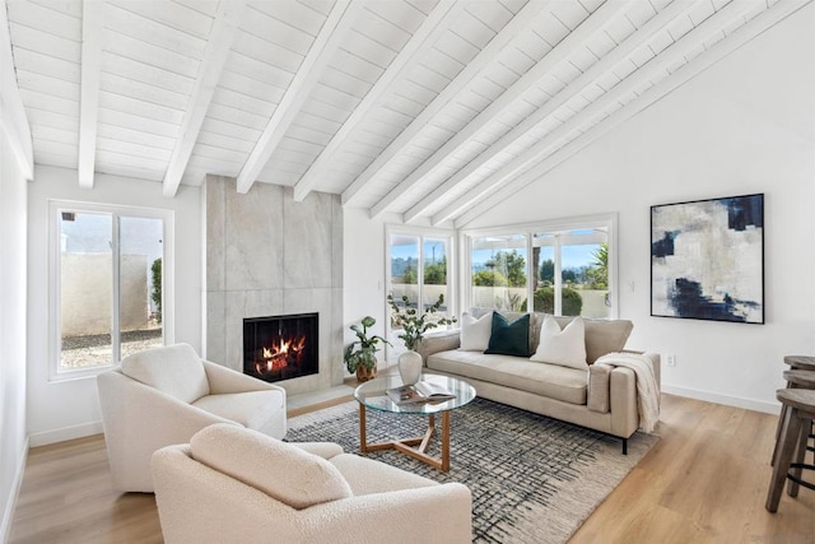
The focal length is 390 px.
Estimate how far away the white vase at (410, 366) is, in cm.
297.1
